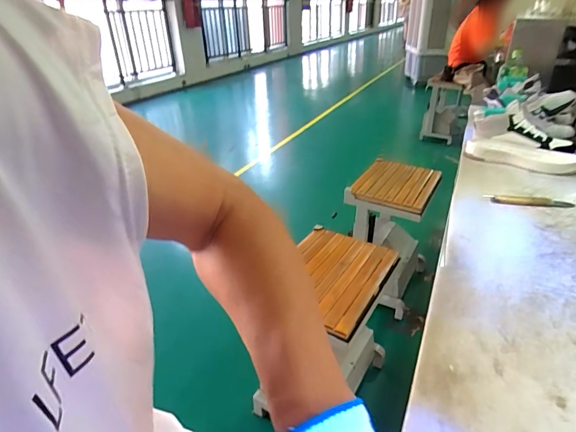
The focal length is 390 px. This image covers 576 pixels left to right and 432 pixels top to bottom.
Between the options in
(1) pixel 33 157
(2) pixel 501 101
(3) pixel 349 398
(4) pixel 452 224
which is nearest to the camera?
(1) pixel 33 157

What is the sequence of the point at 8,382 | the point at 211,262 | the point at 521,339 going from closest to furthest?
1. the point at 8,382
2. the point at 211,262
3. the point at 521,339

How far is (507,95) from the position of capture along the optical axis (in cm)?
116.0

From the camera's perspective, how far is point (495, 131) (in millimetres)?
1075

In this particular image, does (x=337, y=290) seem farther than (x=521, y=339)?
Yes

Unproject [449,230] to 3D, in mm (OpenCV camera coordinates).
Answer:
(320, 29, 743)

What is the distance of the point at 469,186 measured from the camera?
90.1cm

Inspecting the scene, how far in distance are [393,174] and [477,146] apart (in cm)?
54.2

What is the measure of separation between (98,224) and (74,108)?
0.07 m

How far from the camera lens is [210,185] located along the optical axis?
352 millimetres

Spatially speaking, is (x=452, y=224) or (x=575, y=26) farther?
(x=575, y=26)

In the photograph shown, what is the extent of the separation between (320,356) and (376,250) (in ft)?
2.91

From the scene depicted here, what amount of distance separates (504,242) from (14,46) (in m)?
0.74

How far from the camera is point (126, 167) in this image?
0.839 feet

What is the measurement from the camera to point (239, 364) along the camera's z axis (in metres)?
1.24

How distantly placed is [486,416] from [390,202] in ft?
3.41

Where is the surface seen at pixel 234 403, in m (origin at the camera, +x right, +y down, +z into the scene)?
(-0.164, 0.580, 1.211)

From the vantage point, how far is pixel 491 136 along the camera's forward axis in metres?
1.08

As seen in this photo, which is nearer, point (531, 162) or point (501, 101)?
point (531, 162)

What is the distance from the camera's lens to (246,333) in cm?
32.2

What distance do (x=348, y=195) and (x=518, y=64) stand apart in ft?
2.77

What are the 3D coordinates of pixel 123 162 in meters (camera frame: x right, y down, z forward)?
(-0.105, -0.034, 0.255)

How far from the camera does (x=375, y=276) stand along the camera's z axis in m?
1.04
